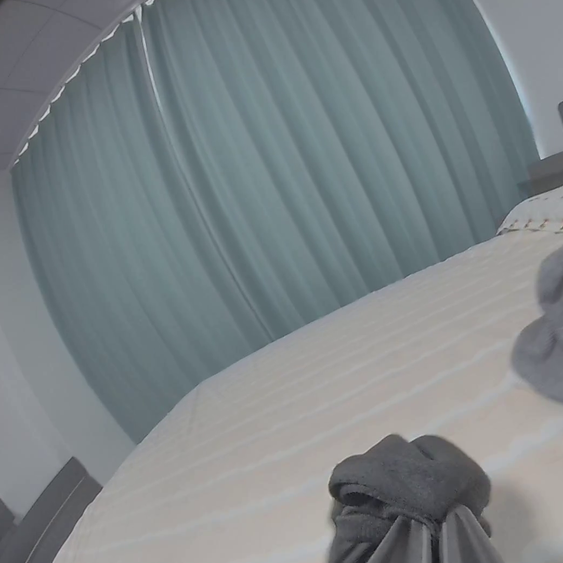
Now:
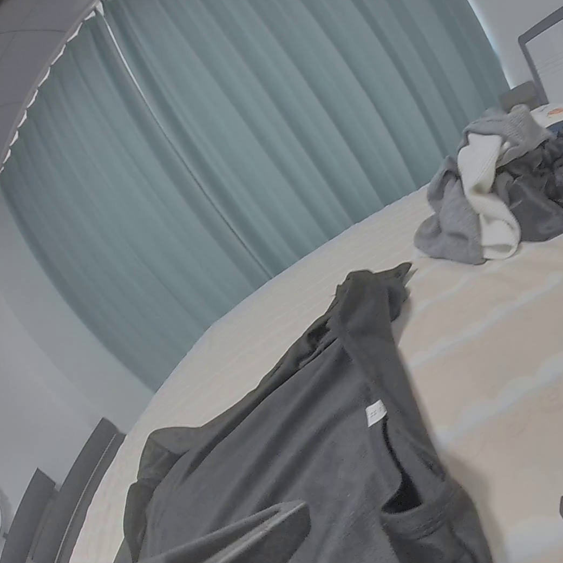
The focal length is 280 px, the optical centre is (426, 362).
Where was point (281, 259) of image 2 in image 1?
[283, 316]
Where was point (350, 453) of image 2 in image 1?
out of view
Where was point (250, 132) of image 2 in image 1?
[267, 175]
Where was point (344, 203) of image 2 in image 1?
[358, 265]
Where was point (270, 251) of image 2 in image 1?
[272, 307]
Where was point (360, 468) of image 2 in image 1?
out of view
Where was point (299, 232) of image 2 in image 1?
[306, 291]
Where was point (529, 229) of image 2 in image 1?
out of view
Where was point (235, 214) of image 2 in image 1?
[239, 262]
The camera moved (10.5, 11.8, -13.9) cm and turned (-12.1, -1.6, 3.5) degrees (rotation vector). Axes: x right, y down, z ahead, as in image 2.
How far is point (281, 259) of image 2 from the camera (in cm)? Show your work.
Same point in image 1: (283, 316)
Lens distortion: too large to triangulate
Depth by eye ≈ 148.1 cm
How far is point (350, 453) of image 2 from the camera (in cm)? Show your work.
Same point in image 1: out of view, so can't triangulate
Depth by eye ≈ 18.4 cm
